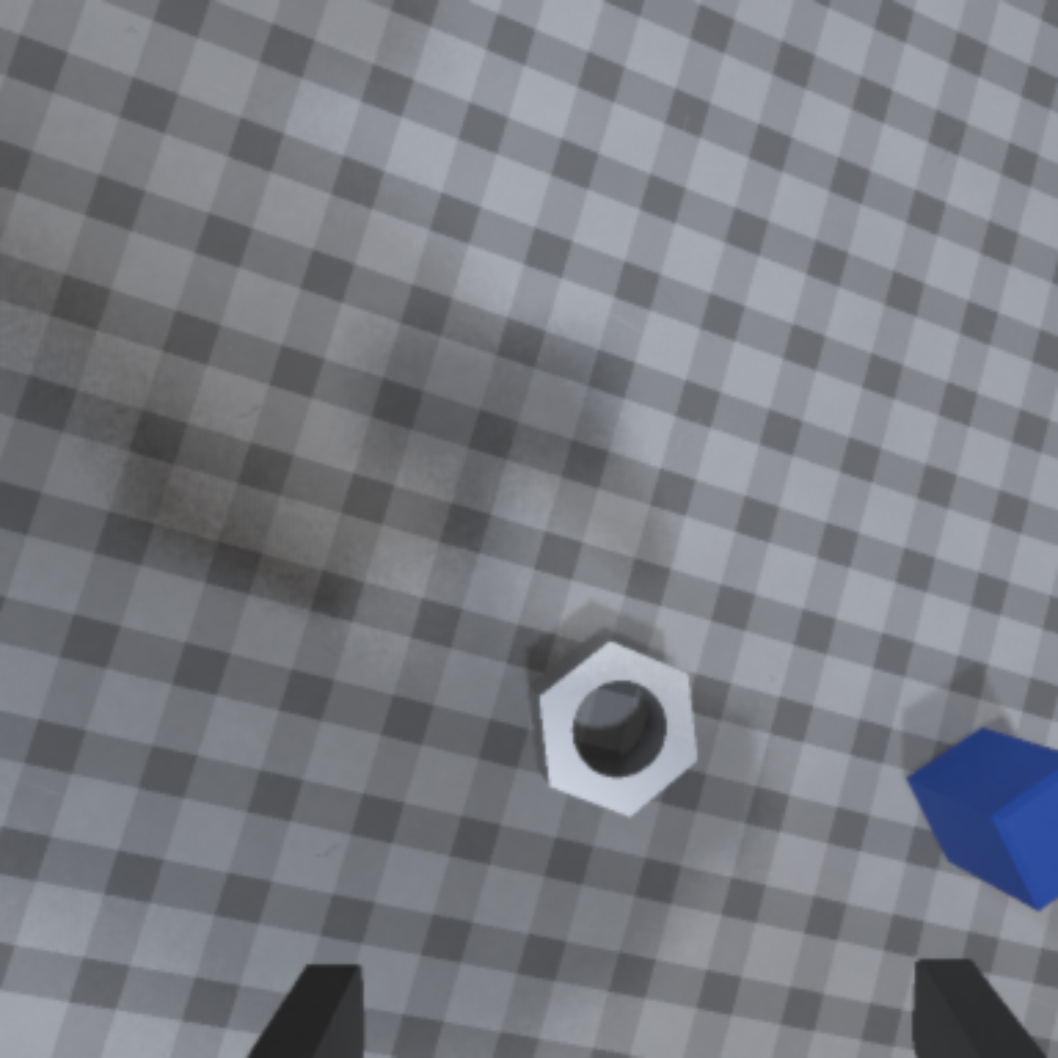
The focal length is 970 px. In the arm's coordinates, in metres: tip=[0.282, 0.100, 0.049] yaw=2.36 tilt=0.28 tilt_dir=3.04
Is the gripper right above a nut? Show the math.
Nut: pixel (651, 748)
Spot straight below the gripper: (521, 787)
Offset right in the image: about 0.028 m
Offset up in the image: about 0.009 m
Image right, in the arm's axes = (cos(yaw), sin(yaw)) = (cos(2.36), sin(2.36)) = (-0.710, 0.704)
Image up, in the arm's axes = (-sin(yaw), cos(yaw)) = (-0.704, -0.710)
Move = offset right * image right + offset up * image up = 0.028 * (-0.710, 0.704) + 0.009 * (-0.704, -0.710) = (-0.026, 0.013) m
Target = tip + move = (0.282, 0.100) + (-0.026, 0.013) = (0.256, 0.113) m
Distance to move = sqrt((-0.026)^2 + 0.013^2) = 0.029 m
Lined up (within 0.02 m)? 0.029 >= 0.02, so no
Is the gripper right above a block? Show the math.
Block: pixel (1015, 816)
Spot straight below the gripper: (521, 787)
Offset right in the image: about 0.099 m
Offset up in the image: about -0.003 m
Image right, in the arm's axes = (cos(yaw), sin(yaw)) = (cos(2.36), sin(2.36)) = (-0.710, 0.704)
Image up, in the arm's axes = (-sin(yaw), cos(yaw)) = (-0.704, -0.710)
Move = offset right * image right + offset up * image up = 0.099 * (-0.710, 0.704) + (-0.003) * (-0.704, -0.710) = (-0.068, 0.072) m
Target = tip + move = (0.282, 0.100) + (-0.068, 0.072) = (0.214, 0.172) m
Distance to move = sqrt((-0.068)^2 + 0.072^2) = 0.099 m
Lined up (within 0.02 m)? 0.099 >= 0.02, so no
